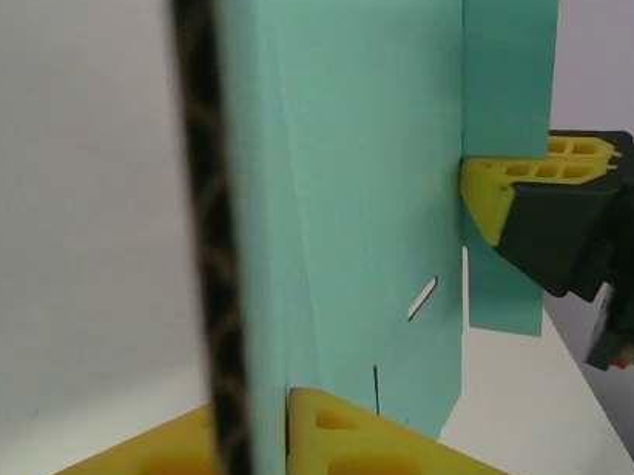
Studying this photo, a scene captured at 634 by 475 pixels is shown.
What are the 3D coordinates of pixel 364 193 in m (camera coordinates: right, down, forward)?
(0.017, -0.016, 0.223)

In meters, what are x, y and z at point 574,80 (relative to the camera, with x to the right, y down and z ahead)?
(0.309, -0.189, 0.733)

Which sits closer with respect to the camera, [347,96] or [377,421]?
[377,421]

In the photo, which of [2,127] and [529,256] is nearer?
[529,256]

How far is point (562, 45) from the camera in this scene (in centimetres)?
73.7

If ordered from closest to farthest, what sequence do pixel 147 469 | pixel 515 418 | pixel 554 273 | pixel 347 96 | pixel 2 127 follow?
1. pixel 147 469
2. pixel 347 96
3. pixel 554 273
4. pixel 2 127
5. pixel 515 418

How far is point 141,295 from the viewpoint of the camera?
1.171 ft

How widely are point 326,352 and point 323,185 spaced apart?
58 mm

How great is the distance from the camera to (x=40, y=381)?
0.29 meters

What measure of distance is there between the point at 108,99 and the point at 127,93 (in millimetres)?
18

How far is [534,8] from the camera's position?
0.841ft

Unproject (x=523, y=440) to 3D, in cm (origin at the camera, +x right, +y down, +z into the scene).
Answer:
(18.1, 17.7, 55.2)

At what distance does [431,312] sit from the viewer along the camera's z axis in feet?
1.00

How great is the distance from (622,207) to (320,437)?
8.44 inches

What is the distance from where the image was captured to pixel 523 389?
0.59m

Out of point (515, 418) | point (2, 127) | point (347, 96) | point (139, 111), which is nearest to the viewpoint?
point (347, 96)

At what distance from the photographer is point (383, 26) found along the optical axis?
21.6 centimetres

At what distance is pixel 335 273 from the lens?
0.694ft

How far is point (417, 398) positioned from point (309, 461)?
243 millimetres

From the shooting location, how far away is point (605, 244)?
0.26 m

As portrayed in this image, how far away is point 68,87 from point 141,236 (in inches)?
4.51

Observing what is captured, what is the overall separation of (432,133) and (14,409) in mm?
232

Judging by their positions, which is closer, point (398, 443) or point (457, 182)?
point (398, 443)
